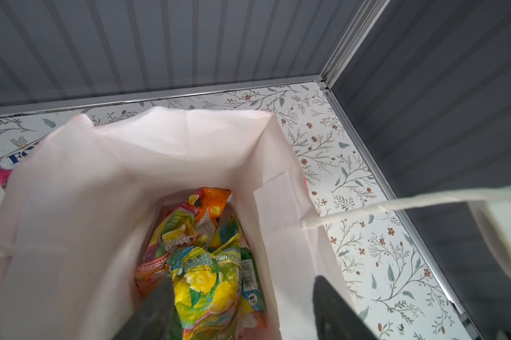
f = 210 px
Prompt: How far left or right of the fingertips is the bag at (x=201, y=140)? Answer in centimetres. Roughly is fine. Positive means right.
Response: -3

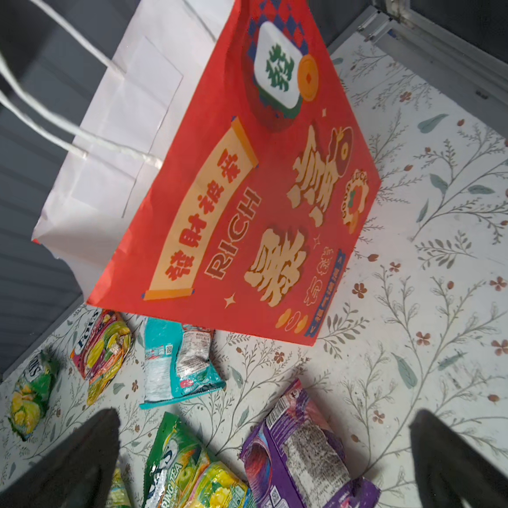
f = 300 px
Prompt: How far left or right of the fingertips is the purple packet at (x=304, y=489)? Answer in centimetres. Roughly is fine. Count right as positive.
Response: 3

